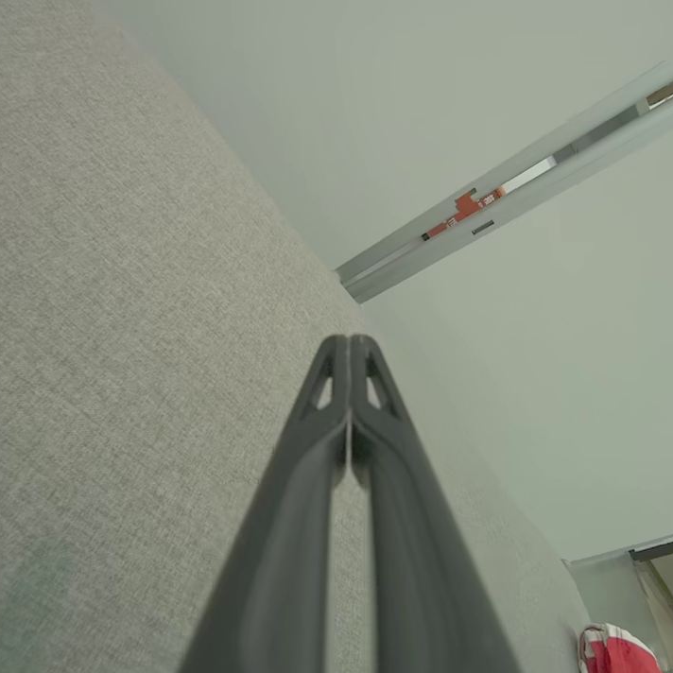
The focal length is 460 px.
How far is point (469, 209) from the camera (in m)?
0.707
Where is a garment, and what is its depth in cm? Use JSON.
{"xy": [619, 653], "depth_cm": 46.8}
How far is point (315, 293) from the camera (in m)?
0.377
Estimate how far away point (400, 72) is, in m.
0.616
